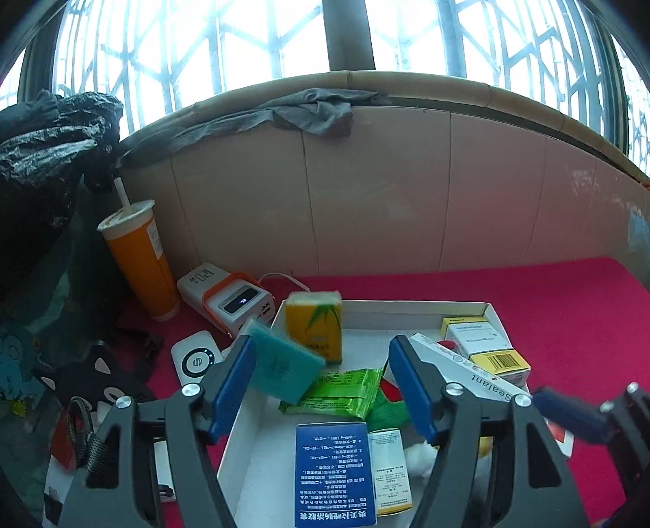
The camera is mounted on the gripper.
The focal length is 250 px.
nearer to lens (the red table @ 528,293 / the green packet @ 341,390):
green packet
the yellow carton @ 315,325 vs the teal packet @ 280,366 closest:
teal packet
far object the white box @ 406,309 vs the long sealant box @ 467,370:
white box
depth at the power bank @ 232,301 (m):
0.28
